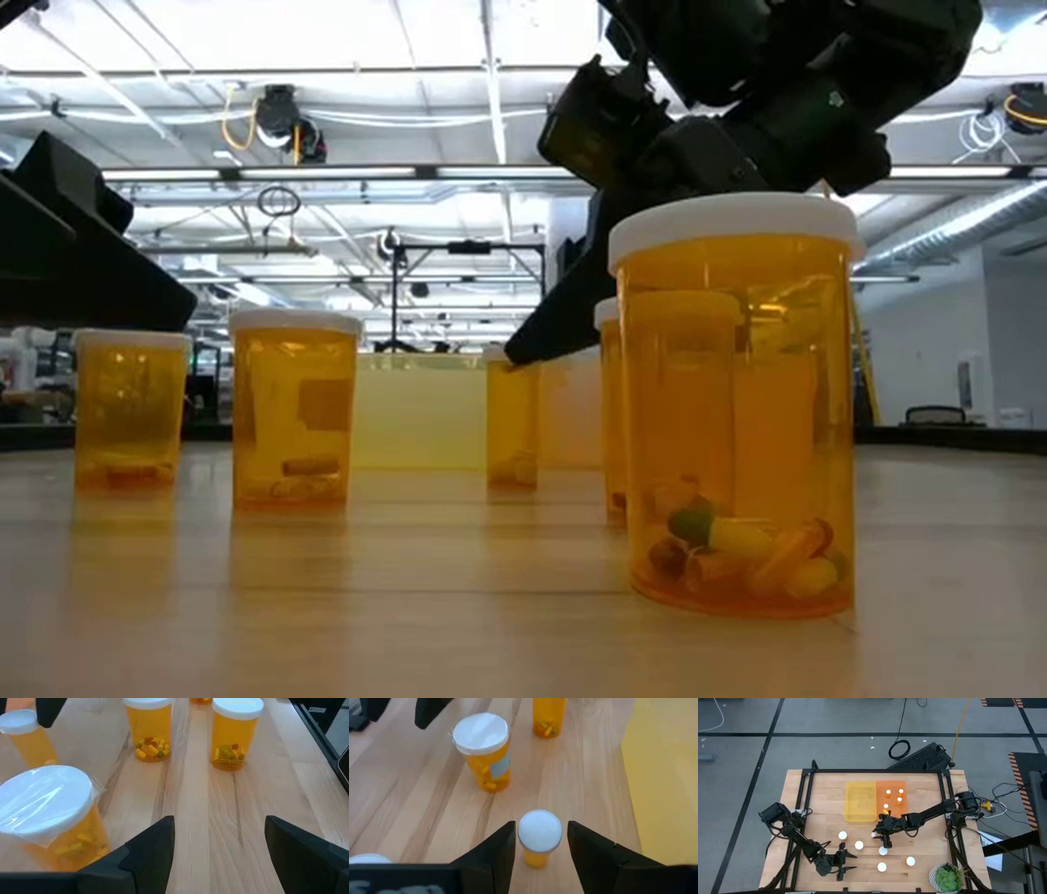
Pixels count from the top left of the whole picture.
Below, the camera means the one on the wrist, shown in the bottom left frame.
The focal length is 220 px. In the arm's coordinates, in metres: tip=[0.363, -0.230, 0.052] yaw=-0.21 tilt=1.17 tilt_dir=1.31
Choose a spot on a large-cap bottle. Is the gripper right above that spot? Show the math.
Large-cap bottle: pixel (47, 817)
Spot straight below the gripper: (207, 878)
Gap right in the image ≈ -0.079 m
Gap up in the image ≈ -0.005 m (as if seen from straight overhead; perspective puts the point's pixel above the landing spot)
Image right, in the arm's axes = (cos(yaw), sin(yaw)) = (cos(-0.21), sin(-0.21)) = (0.978, -0.208)
Image up, in the arm's axes = (-sin(yaw), cos(yaw)) = (0.208, 0.978)
Move = gap right × image right + gap up × image up = -0.079 × (0.978, -0.208) + (-0.005) × (0.208, 0.978) = (-0.078, 0.012) m
Goal = tip + move = (0.363, -0.230) + (-0.078, 0.012) = (0.285, -0.218) m
Distance to move = √((-0.078)² + 0.012²) = 0.079 m
Lined up (within 0.02 m)? 0.079 ≥ 0.02, so no
